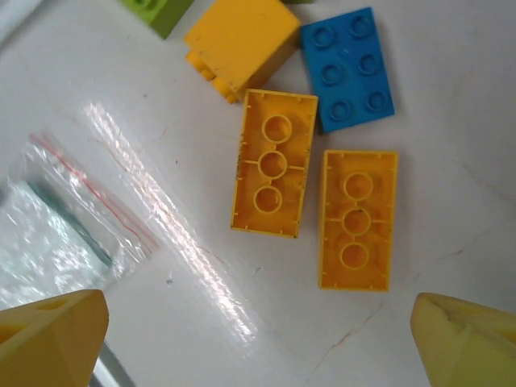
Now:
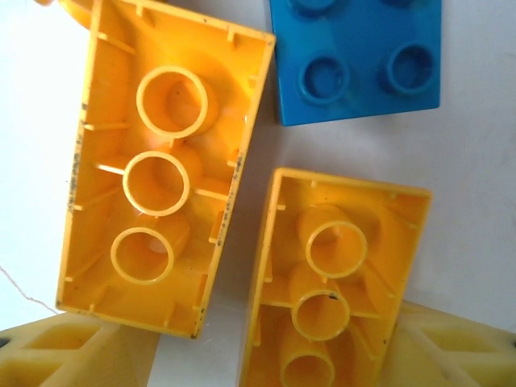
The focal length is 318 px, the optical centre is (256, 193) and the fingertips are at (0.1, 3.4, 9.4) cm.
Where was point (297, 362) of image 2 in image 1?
[347, 250]
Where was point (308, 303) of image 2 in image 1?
[349, 216]
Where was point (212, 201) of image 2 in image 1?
[294, 176]
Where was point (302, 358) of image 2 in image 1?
[350, 247]
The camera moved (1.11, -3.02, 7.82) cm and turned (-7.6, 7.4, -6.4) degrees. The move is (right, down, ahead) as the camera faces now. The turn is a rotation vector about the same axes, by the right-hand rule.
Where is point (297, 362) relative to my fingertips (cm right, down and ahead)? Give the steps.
Same point in image 1: (347, 250)
Lens distortion: small
Corrected for the turn = (347, 250) rotated by (7.6, -7.4, 6.4) degrees = (299, 213)
Shift in y = 213 − 362 = -149 px
Pixels from centre = 213 − 193 = 20 px
Depth = (focal length × move down − pixels from centre × move ahead) ÷ shift = (318 × (-3.02) − 20 × 7.82) ÷ (-149) = (-960.36 − 156.4) ÷ (-149) = -1116.76 ÷ (-149) = 7.5 cm
Right of the camera = (x − centre x) × depth ÷ focal length = (297 − 256) × 7.5 ÷ 318 = 1.0 cm
Down from the camera = (y − centre y) × depth ÷ focal length = (362 − 193) × 7.5 ÷ 318 = 4.0 cm
Offset = (right, down, depth) − fingertips = (1.0, 4.0, 7.5) − (0.1, 3.4, 9.4) = (0.9, 0.6, -1.9) cm
Is that point where the fingertips would close? yes
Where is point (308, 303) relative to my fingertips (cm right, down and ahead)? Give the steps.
Same point in image 1: (349, 216)
Lens distortion: small
Corrected for the turn = (349, 216) rotated by (7.6, -7.4, 6.4) degrees = (305, 181)
Shift in y = 181 − 303 = -122 px
Pixels from centre = 181 − 193 = -12 px
Depth = (focal length × move down − pixels from centre × move ahead) ÷ shift = (318 × (-3.02) − (-12) × 7.82) ÷ (-122) = (-960.36 − (-93.84)) ÷ (-122) = -866.52 ÷ (-122) = 7.1 cm
Right of the camera = (x − centre x) × depth ÷ focal length = (308 − 256) × 7.1 ÷ 318 = 1.2 cm
Down from the camera = (y − centre y) × depth ÷ focal length = (303 − 193) × 7.1 ÷ 318 = 2.5 cm
Offset = (right, down, depth) − fingertips = (1.2, 2.5, 7.1) − (0.1, 3.4, 9.4) = (1.1, -0.9, -2.3) cm
Is that point where the fingertips would close? no
